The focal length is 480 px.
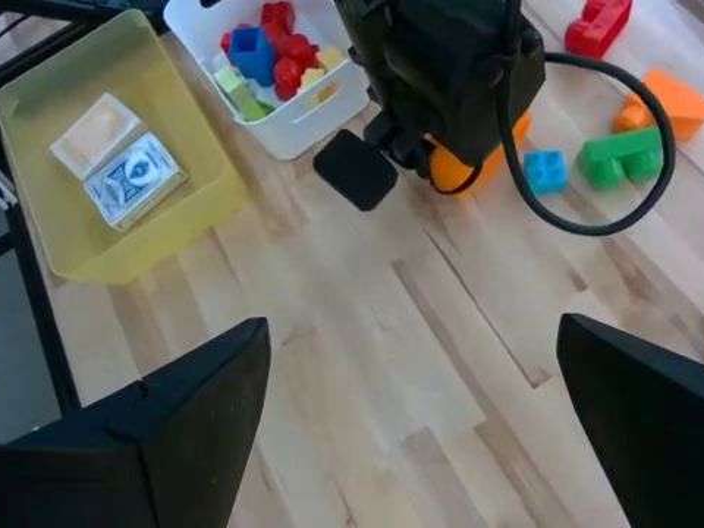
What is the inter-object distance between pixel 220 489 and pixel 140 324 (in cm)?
43.6

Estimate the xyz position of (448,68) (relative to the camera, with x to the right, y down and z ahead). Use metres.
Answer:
(0.045, -0.092, 0.220)

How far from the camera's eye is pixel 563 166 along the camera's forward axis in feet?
1.336

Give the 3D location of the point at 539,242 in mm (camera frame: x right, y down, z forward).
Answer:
(165, -19, 410)

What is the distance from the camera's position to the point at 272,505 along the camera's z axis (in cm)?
39.7

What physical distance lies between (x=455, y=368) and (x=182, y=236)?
0.946ft

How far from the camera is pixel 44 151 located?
54.4 cm

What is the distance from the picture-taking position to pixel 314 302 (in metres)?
0.442

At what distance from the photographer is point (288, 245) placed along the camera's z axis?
46.6 cm

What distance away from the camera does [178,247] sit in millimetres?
487

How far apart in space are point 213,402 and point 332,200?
40.1 centimetres

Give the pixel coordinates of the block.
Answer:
(448, 169)

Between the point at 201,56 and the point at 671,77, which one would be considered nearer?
the point at 671,77

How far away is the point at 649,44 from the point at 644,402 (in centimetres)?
49.8

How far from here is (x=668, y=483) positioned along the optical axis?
2.78 inches

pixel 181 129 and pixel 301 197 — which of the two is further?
pixel 181 129

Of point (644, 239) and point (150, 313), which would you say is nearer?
point (644, 239)

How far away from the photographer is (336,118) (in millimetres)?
476
